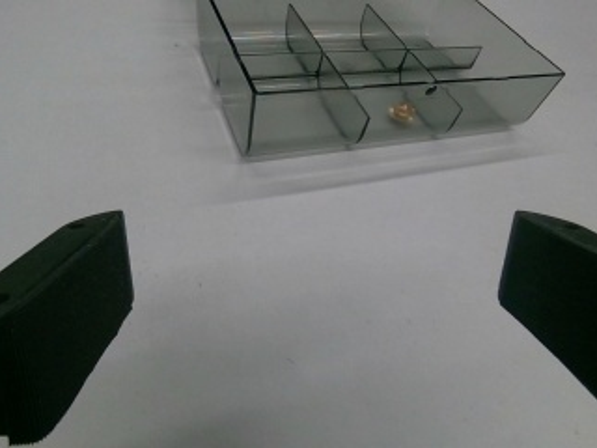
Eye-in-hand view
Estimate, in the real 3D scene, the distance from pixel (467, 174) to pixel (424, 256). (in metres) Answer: 0.070
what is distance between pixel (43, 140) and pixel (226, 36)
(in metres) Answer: 0.100
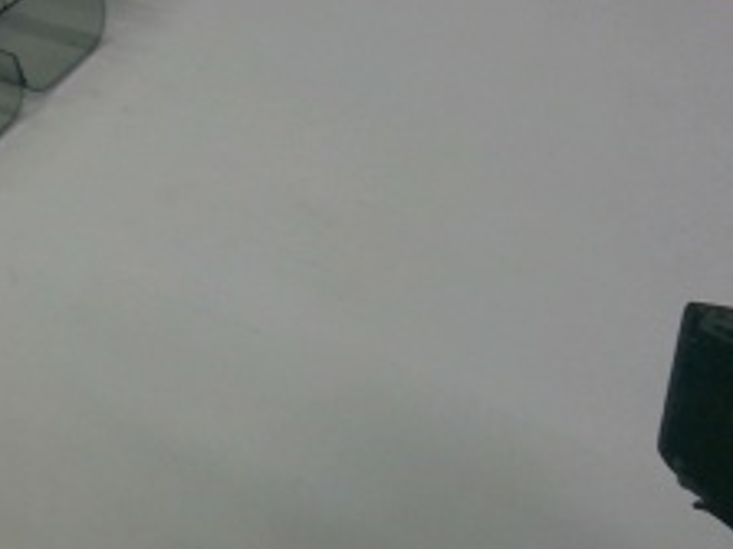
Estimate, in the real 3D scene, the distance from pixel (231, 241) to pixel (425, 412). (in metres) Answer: 0.089
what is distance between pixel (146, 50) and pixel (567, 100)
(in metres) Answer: 0.184
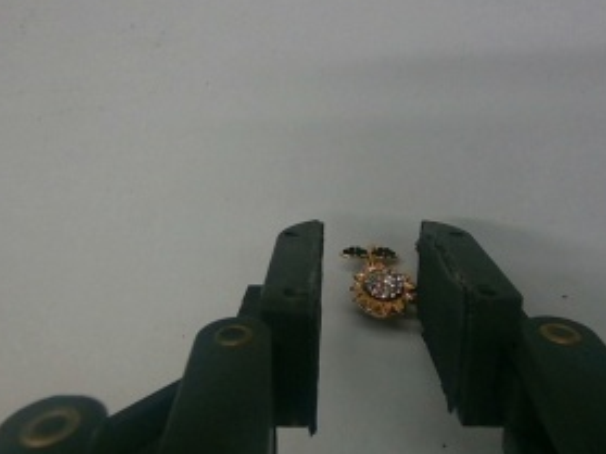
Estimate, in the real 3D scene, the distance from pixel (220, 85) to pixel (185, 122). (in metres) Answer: 0.016
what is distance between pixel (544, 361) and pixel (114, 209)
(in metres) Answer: 0.138
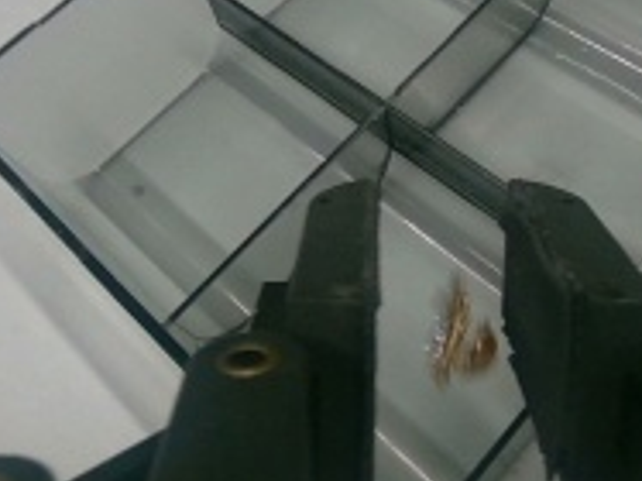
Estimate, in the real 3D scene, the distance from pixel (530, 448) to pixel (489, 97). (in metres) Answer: 0.079
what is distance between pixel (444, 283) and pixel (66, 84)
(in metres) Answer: 0.092
